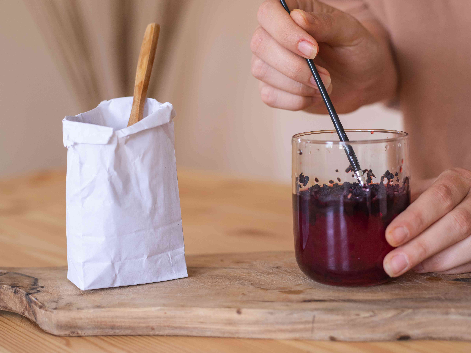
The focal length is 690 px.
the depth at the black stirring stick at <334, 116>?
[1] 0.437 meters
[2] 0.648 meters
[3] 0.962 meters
1
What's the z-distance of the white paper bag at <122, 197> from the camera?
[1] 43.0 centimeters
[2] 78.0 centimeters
1
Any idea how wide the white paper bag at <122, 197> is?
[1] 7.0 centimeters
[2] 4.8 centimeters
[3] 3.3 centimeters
1
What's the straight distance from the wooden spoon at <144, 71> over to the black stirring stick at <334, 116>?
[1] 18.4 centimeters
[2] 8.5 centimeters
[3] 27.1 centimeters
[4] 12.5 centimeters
4
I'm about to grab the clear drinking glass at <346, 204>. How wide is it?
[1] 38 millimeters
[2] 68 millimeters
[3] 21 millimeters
2
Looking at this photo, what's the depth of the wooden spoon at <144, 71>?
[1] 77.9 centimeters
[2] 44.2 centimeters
2
